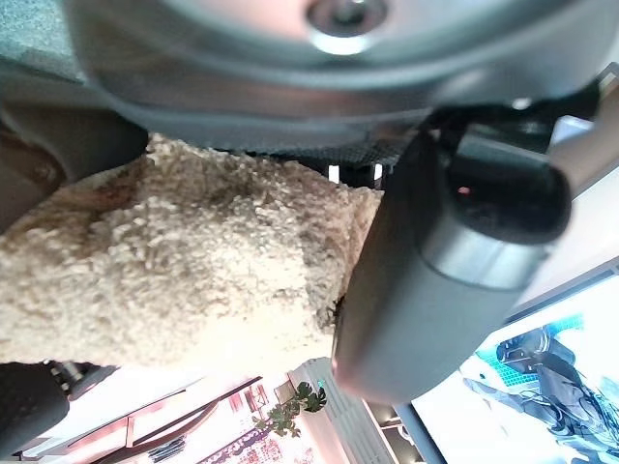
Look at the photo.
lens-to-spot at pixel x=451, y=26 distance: 0.04 meters
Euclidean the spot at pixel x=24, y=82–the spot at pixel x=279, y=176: 0.13 meters
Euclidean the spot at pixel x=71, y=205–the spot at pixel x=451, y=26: 0.11 meters
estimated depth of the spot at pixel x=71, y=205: 0.09 meters
